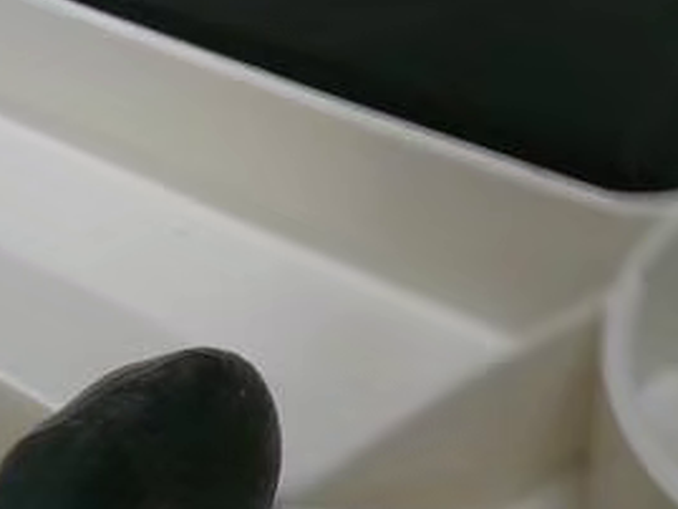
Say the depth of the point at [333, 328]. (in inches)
about 6.7 inches
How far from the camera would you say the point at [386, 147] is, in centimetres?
about 15.8 centimetres
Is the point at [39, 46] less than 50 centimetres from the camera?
yep
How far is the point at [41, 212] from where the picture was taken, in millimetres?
about 202 millimetres
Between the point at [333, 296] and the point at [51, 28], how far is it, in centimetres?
about 7.1 centimetres
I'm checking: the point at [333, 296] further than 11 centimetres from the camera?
yep
